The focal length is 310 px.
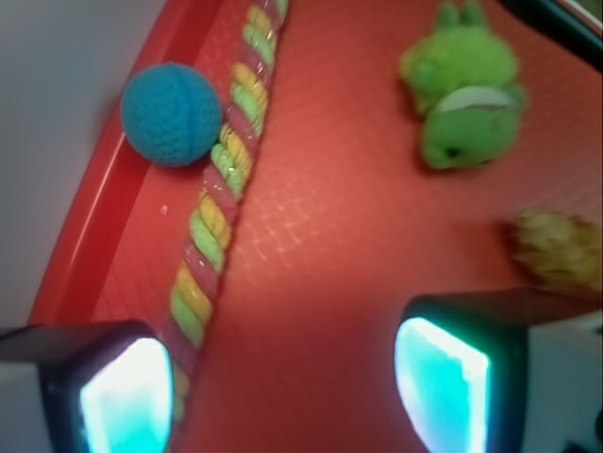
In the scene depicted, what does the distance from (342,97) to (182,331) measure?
12.7cm

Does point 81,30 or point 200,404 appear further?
point 200,404

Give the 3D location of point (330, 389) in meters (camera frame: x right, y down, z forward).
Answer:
(0.019, 0.068, 0.131)

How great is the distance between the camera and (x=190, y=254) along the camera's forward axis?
4.82 inches

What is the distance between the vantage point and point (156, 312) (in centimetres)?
13.5

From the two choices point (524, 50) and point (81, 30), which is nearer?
point (81, 30)

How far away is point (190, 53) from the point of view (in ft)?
0.48

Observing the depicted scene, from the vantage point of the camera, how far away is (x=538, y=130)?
14.6 centimetres

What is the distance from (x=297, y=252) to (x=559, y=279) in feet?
0.35

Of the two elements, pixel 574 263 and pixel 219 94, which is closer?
pixel 574 263

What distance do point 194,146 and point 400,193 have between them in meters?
0.09

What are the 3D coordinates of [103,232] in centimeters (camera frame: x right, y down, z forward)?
(-8.0, 0.1, 13.3)

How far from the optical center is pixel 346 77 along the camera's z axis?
5.86 inches

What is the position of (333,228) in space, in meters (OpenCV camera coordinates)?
(0.021, -0.001, 0.140)

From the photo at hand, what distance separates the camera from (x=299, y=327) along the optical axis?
13.4cm

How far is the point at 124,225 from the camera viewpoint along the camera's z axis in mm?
140

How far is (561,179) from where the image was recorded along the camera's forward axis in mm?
143

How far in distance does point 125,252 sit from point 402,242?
0.12m

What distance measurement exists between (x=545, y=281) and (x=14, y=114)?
0.691 ft

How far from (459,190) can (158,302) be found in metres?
0.15

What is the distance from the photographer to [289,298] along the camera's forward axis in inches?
5.35
